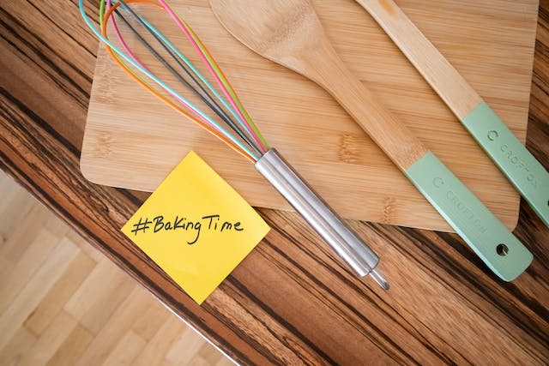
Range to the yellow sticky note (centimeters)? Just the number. 47.2
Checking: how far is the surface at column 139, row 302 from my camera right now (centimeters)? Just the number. 69.3
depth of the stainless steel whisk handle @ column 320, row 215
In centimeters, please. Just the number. 43.7
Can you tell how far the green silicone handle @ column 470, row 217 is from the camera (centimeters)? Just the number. 45.7
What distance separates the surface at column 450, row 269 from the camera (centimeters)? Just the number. 47.5
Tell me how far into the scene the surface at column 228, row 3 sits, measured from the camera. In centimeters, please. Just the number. 46.6
